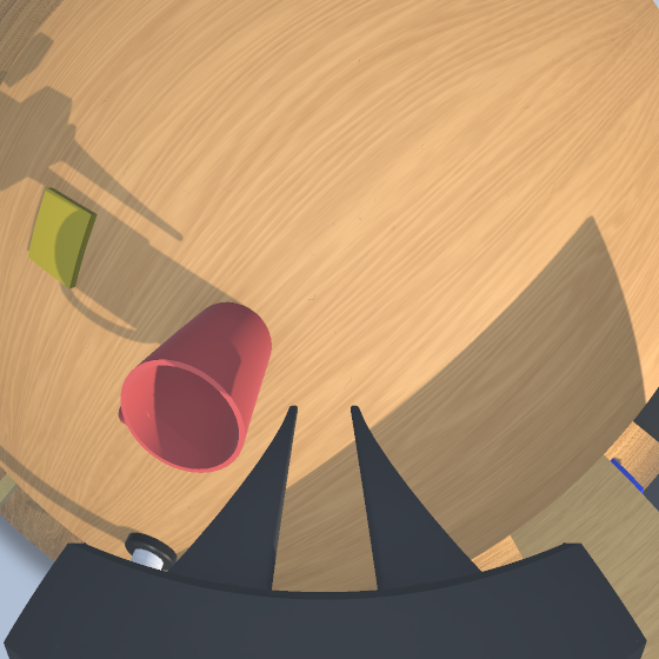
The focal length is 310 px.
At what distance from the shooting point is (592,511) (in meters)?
0.642

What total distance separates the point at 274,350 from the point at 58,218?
245 mm

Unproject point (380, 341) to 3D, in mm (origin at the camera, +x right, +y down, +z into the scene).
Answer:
(43, 10, 255)

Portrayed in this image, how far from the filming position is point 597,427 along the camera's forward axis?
0.320 metres

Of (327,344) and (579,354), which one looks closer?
(327,344)

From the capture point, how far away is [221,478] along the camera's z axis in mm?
298

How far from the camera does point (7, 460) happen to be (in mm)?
299

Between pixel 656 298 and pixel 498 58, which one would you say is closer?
pixel 498 58

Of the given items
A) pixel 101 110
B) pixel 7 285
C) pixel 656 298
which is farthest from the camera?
pixel 656 298

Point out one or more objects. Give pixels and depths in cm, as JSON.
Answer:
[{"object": "tile", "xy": [61, 237], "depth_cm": 19.8}, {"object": "mug", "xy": [187, 401], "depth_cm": 20.4}]

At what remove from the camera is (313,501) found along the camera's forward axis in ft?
1.032

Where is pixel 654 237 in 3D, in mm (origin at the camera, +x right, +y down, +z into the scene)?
(438, -124, 230)

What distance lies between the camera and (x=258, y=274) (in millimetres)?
232

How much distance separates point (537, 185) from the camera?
0.704 ft

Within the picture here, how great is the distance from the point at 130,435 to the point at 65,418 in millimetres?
105

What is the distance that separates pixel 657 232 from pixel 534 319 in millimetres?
272

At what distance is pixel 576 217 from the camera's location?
224mm

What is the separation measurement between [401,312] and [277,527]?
0.200 meters
